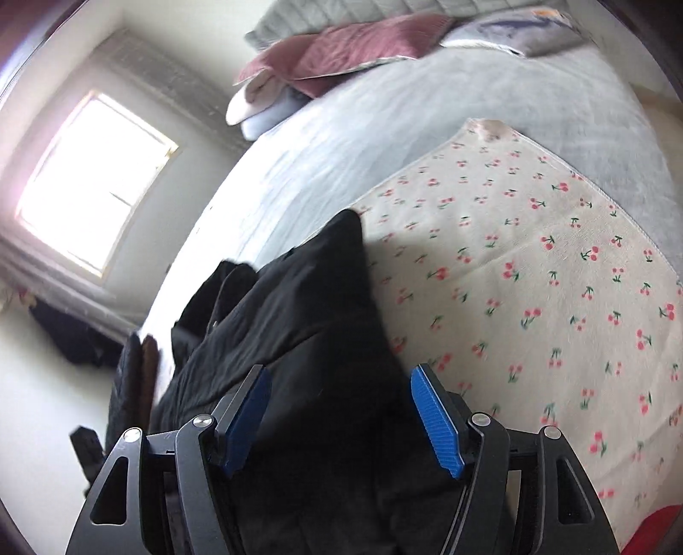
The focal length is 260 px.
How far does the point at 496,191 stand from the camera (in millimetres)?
202

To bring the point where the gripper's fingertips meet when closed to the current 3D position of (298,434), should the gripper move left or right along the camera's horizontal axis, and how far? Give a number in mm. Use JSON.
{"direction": "left", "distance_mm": 28}

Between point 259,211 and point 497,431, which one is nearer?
point 497,431

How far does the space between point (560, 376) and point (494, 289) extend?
0.081m

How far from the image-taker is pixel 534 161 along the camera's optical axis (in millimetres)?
183

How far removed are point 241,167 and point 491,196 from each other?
1203 mm

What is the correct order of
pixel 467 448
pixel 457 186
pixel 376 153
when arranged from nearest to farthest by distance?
pixel 467 448
pixel 457 186
pixel 376 153

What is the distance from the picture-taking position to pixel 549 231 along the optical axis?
6.12 inches

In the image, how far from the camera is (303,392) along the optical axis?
0.481 ft

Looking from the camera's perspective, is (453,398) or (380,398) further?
(380,398)

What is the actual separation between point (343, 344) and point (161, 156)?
9.069ft

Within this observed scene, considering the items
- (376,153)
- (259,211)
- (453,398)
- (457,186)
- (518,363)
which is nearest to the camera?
(453,398)

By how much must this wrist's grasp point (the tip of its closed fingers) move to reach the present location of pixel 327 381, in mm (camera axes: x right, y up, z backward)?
(-10, -14, -20)

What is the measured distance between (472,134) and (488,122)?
0.032m

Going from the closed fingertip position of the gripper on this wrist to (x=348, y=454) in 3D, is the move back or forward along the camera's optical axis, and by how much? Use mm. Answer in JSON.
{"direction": "forward", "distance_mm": 30}

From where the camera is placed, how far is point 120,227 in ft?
5.645

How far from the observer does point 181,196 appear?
6.604 ft

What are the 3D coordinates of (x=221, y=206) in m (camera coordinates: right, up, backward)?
(-0.481, 0.355, -0.932)

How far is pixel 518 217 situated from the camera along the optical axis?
178mm

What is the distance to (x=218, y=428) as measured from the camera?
7.0cm

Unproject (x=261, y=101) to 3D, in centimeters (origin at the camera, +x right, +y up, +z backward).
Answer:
(-39.3, 93.7, -97.5)

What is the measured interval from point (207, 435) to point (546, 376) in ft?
0.589

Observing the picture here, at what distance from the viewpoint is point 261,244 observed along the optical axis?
472mm

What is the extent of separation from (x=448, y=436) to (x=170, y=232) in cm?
263.7

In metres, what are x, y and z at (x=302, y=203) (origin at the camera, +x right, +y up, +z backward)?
(-0.069, 0.162, -0.439)

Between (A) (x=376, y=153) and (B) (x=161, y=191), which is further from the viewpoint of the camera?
(B) (x=161, y=191)

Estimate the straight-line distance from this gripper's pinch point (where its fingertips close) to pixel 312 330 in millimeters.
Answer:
47
